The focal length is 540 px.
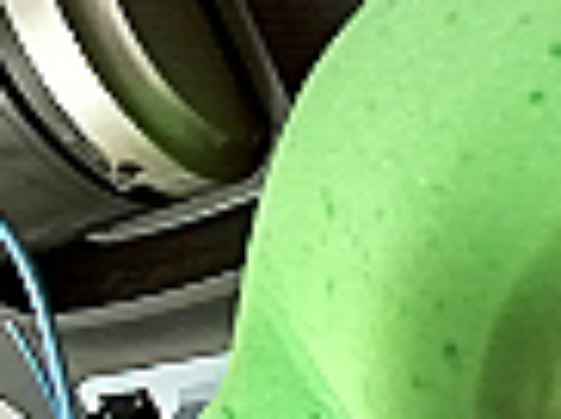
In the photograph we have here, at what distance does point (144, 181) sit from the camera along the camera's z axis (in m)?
0.18

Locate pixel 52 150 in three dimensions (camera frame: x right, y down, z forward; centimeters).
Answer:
(-6.8, -1.7, 16.6)

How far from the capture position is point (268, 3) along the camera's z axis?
0.20m

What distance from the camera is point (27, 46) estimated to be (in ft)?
0.49

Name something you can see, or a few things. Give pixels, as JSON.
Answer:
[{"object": "bright green sponge", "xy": [539, 224]}, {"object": "blue cable", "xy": [15, 255]}]

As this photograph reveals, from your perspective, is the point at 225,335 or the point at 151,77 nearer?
the point at 151,77

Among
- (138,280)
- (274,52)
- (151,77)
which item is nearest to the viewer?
(151,77)

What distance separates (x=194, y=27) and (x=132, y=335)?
7.41 inches

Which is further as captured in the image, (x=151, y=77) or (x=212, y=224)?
(x=212, y=224)

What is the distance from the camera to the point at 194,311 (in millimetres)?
287

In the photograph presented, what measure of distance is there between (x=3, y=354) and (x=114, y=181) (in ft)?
0.78

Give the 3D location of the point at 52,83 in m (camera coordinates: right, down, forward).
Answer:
(-0.062, -0.034, 0.151)

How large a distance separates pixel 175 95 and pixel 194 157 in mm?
20

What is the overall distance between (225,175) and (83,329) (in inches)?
7.02

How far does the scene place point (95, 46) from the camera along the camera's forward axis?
0.493 feet

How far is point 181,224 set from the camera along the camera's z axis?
1.002 feet

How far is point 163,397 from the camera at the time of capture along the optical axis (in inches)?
12.37

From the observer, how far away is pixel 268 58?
0.19 m
